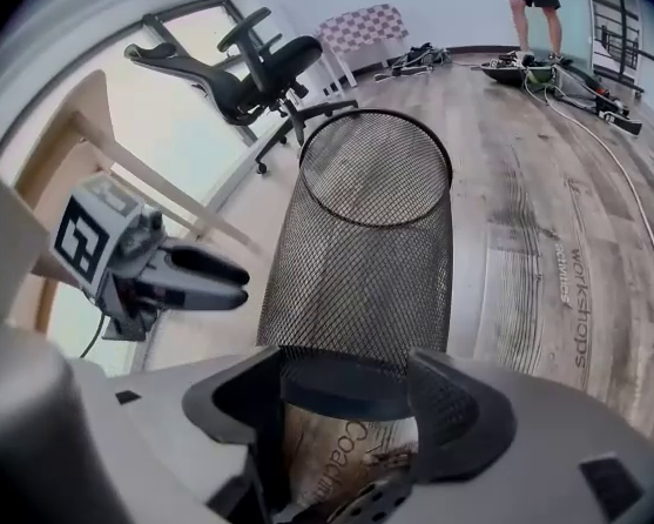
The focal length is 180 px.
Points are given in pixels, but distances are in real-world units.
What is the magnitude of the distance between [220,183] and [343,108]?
3.353ft

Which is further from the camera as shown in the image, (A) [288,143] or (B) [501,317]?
(A) [288,143]

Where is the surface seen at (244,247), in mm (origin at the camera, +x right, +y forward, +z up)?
(-311, 647, 56)

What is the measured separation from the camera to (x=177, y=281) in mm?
132

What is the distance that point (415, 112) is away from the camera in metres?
0.565

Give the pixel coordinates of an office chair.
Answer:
(255, 58)

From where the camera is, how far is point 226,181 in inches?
45.28

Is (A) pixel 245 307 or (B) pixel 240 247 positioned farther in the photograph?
(B) pixel 240 247

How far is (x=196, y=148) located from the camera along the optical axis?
1.200m

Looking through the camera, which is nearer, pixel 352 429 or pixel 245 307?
pixel 352 429

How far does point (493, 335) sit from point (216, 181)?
1871 mm

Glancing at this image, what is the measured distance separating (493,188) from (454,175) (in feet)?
0.302

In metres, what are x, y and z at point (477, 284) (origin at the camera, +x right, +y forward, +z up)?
(0.226, 0.215, -0.034)

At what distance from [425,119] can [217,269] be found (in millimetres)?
786

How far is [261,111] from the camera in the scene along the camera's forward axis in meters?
0.749

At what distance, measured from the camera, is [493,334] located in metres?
0.174

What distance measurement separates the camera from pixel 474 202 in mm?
272

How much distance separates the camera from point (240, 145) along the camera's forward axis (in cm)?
145.7
